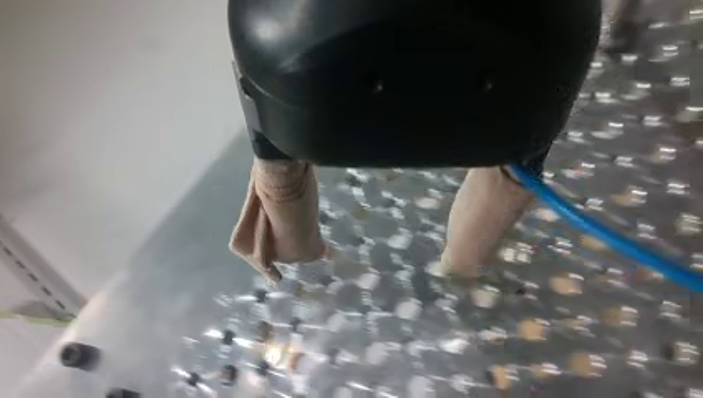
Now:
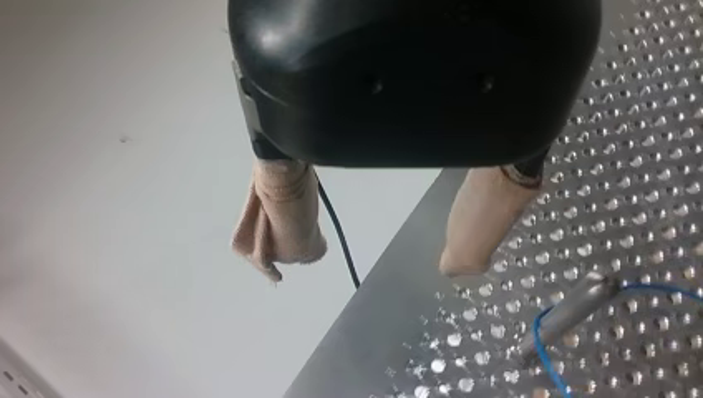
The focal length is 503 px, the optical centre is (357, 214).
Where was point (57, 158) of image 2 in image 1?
[82, 66]
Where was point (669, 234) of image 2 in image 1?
out of view
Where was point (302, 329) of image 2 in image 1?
hidden
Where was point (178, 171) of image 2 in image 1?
[203, 74]
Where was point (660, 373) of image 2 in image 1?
out of view
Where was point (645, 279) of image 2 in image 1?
out of view
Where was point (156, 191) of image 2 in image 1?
[181, 95]
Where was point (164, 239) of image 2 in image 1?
[189, 143]
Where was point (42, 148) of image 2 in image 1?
[68, 57]
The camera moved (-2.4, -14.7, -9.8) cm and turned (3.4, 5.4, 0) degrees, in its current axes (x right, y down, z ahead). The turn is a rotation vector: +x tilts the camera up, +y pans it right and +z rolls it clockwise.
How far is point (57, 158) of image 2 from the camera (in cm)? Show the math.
In image 1: (82, 66)
Lens distortion: small
With the camera's turn undone = (82, 66) rotated by (-3.4, -5.4, 0) degrees = (22, 90)
Disparity in y = 90 − 158 = -68 px
Pixels from centre = 90 − 214 = -124 px
Depth = (focal length × move down − pixels from centre × move ahead) ÷ disparity = (503 × (-14.7) − (-124) × (-9.8)) ÷ (-68) = (-7394.1 − 1215.2) ÷ (-68) = -8609.3 ÷ (-68) = 126.6 cm
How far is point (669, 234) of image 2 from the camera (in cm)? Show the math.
In image 1: out of view, so can't triangulate
Depth by eye ≈ 33.9 cm
